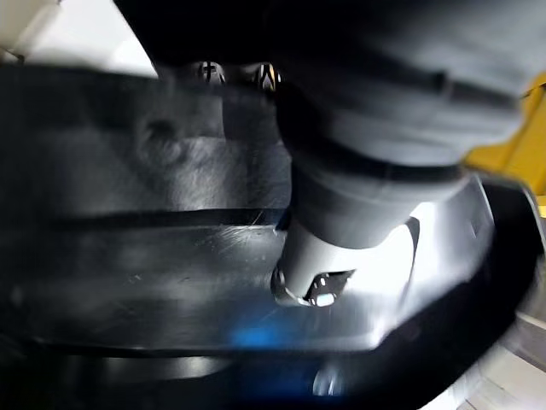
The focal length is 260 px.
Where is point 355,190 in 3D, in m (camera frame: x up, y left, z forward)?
(0.005, -0.018, 0.063)

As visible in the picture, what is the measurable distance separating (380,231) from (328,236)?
0.02 metres

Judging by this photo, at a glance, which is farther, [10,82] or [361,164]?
[10,82]

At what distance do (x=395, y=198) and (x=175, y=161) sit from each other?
13.8cm

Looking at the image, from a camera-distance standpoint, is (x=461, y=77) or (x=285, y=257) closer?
(x=461, y=77)

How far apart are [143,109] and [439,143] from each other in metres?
0.15

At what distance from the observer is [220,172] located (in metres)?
0.17

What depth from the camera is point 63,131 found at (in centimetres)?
13.9

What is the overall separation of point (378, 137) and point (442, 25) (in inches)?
0.81

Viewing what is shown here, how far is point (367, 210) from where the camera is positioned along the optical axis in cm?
7.0

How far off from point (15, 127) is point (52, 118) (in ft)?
0.07

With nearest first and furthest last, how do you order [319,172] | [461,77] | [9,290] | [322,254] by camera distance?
[461,77] < [319,172] < [322,254] < [9,290]

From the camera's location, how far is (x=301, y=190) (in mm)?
75

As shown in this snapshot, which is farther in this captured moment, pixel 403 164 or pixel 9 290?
pixel 9 290

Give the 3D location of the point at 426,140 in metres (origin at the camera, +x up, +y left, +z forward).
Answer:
(0.014, -0.029, 0.051)

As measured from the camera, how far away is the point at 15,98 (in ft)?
0.46

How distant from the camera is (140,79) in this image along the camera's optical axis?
0.457ft

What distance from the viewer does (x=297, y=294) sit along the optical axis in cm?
11.6

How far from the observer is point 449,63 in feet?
0.14

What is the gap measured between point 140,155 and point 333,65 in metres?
0.13

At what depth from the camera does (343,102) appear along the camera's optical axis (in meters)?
0.06

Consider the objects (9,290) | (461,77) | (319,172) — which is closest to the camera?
(461,77)

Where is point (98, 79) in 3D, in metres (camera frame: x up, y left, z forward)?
(0.070, 0.096, 0.135)
